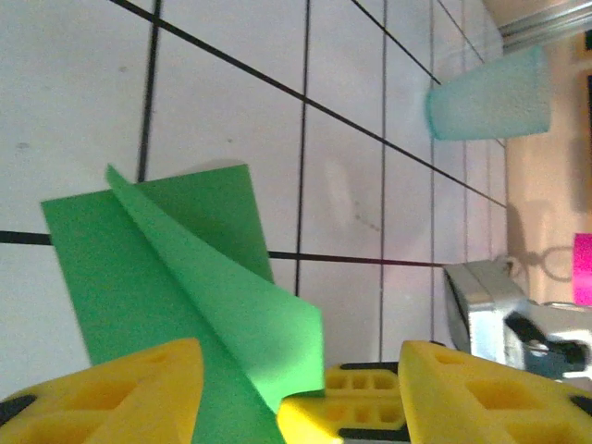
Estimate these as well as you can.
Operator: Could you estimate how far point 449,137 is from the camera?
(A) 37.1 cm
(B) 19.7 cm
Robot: A
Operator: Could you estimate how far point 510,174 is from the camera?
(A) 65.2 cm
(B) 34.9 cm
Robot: A
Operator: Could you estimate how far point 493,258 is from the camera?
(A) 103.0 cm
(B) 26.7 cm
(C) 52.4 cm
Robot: C
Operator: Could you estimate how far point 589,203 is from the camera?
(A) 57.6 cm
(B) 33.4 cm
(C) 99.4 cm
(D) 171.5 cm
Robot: A
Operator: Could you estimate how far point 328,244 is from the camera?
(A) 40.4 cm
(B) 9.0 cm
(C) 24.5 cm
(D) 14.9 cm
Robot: C
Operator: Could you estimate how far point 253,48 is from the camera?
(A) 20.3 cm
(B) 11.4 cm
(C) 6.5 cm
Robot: A
